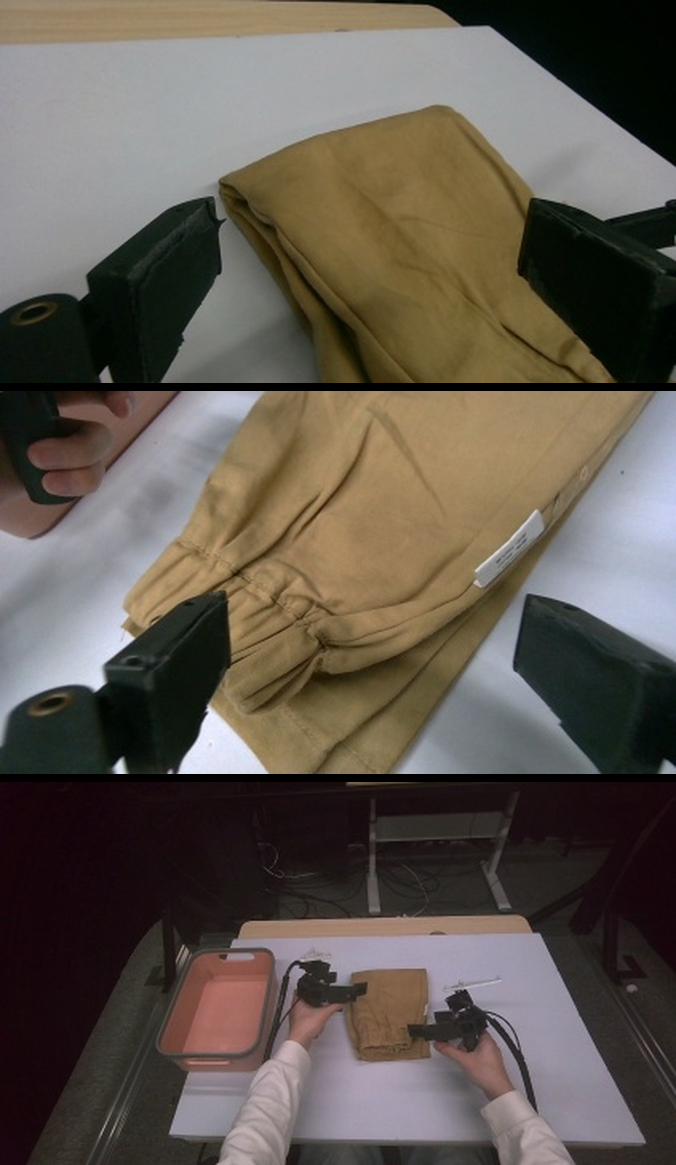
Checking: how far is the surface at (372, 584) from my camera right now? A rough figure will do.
130 millimetres
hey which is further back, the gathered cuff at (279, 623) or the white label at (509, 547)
The gathered cuff
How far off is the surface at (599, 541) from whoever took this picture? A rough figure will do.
127 millimetres
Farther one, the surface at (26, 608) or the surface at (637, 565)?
The surface at (26, 608)
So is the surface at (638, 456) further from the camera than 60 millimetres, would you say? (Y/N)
Y
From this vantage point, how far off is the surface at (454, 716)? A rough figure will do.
120 millimetres
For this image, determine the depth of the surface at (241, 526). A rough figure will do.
156 millimetres
